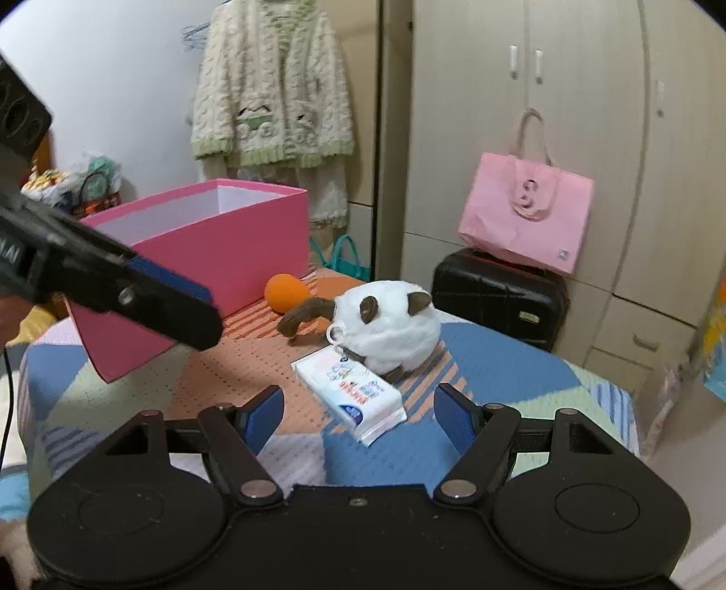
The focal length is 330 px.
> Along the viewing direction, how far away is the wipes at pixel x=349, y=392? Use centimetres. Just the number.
22.7
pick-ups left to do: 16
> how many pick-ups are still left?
16 pick-ups
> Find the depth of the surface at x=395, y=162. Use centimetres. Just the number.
121.3
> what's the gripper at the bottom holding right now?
nothing, its jaws are open
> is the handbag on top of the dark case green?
no, it's pink
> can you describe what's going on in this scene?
a patchwork cloth covers a surface with a few items on it, including a fluffy white and brown toy, a small printed packet and an open box. black robot grippers reach in from the bottom and the left. behind them are pale cupboards and a knitted cardigan hanging up.
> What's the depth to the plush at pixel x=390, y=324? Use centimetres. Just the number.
23.6
